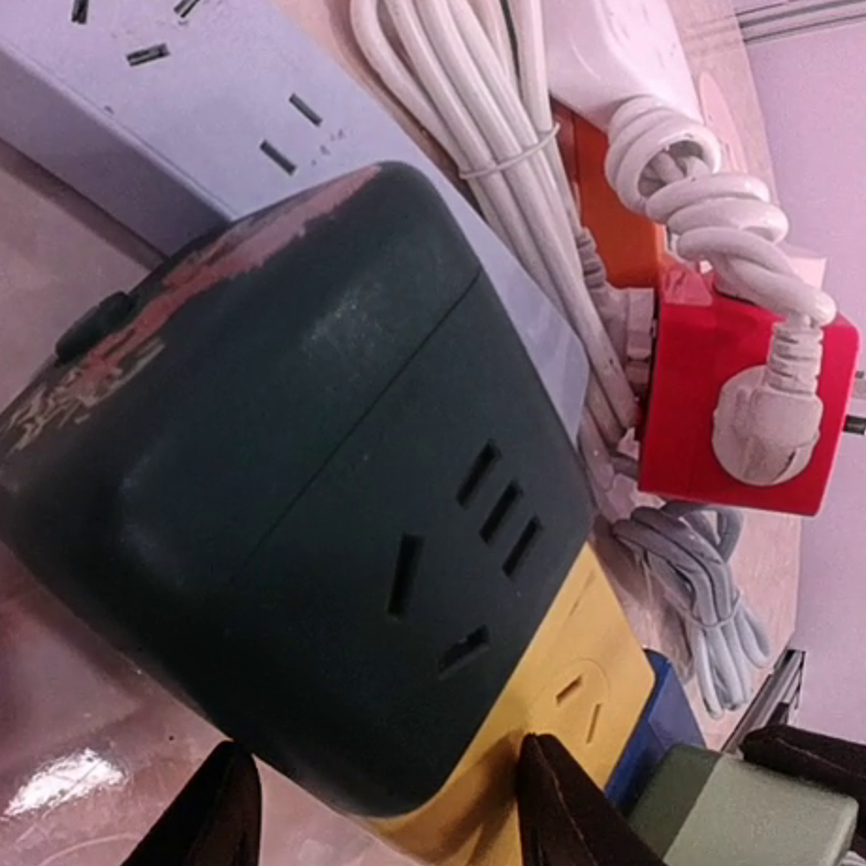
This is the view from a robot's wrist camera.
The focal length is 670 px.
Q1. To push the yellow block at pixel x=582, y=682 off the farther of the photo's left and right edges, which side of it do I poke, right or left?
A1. right

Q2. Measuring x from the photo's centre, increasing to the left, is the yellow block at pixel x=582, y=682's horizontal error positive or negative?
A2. negative

